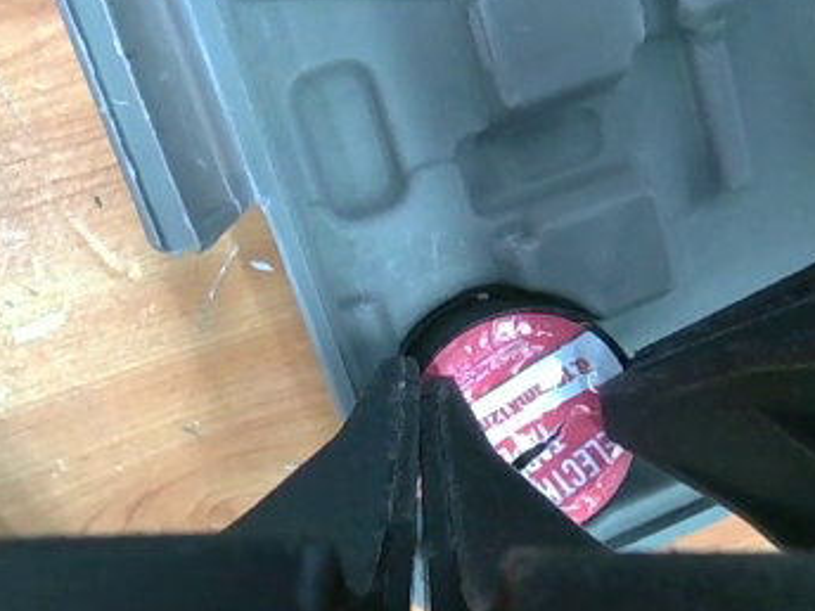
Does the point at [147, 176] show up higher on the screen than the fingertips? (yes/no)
yes

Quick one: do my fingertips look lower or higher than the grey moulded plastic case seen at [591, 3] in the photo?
lower

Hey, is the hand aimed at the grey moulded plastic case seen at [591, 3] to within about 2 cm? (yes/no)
no

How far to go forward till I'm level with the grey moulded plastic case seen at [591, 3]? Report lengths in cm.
4.7

